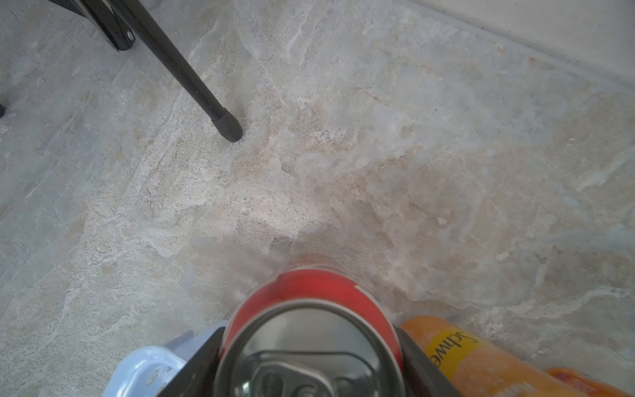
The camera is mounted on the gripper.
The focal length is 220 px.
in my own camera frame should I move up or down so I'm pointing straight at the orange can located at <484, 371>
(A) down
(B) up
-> (A) down
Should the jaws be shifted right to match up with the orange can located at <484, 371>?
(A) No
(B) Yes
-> (B) Yes
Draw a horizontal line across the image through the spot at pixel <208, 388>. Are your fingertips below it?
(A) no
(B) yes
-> (A) no
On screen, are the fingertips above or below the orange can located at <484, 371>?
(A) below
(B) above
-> (B) above
